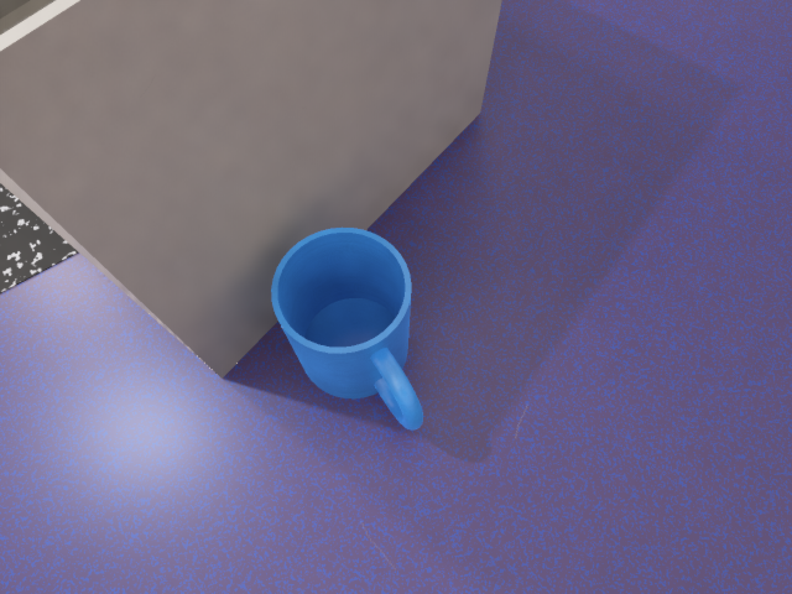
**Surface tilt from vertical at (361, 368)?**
0°.

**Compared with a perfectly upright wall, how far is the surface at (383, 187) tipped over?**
0°.

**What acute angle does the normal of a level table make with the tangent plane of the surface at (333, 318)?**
90°.

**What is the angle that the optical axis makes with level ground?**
65°.

